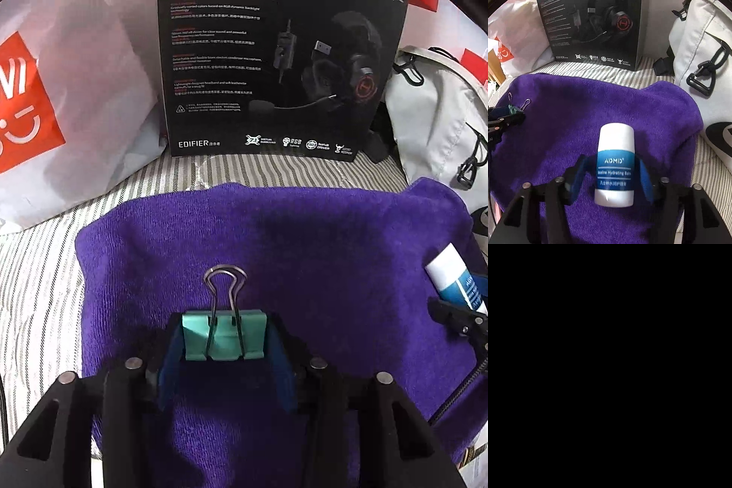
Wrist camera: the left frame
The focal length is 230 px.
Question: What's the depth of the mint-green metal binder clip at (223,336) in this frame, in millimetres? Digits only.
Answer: 106

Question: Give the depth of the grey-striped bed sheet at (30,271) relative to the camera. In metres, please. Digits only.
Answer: 0.129

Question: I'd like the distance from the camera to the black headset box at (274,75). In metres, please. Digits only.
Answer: 0.155

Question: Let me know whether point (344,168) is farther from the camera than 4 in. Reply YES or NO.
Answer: YES

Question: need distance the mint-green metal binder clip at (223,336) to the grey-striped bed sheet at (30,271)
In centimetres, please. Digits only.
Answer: 17.1

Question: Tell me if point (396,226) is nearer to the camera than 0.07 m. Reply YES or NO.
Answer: NO

